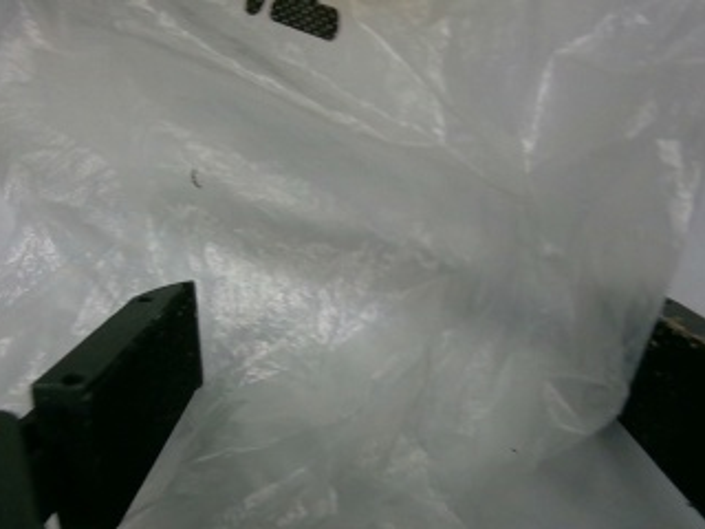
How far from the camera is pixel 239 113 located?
0.524ft

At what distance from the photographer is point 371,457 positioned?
0.321ft

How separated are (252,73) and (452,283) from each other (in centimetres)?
10.0

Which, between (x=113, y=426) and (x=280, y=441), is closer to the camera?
(x=113, y=426)

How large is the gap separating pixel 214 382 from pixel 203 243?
4.3 centimetres

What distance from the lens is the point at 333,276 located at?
128 millimetres

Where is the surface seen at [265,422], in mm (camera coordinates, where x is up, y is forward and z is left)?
(-35, 105, 19)

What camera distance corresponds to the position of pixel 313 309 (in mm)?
124

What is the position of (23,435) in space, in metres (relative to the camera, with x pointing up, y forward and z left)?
(-0.021, 0.057, 0.040)

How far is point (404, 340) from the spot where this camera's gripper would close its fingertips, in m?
0.013

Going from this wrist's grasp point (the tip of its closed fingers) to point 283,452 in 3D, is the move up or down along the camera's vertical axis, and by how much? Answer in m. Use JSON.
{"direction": "down", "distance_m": 0.032}

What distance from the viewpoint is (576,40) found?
158 mm

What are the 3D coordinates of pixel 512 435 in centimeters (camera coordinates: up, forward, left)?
(-3.6, 10.0, -3.3)

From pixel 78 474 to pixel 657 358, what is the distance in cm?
9.1

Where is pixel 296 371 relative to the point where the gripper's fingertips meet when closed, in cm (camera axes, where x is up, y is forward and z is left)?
(-1.9, 0.2, 2.1)

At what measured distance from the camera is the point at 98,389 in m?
0.062

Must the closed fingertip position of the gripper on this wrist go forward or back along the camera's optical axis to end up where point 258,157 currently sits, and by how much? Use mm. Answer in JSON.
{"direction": "forward", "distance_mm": 39}

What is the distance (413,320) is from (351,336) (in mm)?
16

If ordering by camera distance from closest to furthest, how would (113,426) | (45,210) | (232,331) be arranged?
(113,426), (232,331), (45,210)

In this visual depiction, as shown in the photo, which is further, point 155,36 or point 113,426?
point 155,36

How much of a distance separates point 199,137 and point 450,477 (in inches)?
4.98

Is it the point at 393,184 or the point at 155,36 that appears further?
the point at 155,36

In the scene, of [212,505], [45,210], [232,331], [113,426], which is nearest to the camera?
[113,426]

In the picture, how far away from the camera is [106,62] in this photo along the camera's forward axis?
6.68 inches

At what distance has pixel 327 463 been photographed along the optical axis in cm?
9.6

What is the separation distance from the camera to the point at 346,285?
12.6 cm
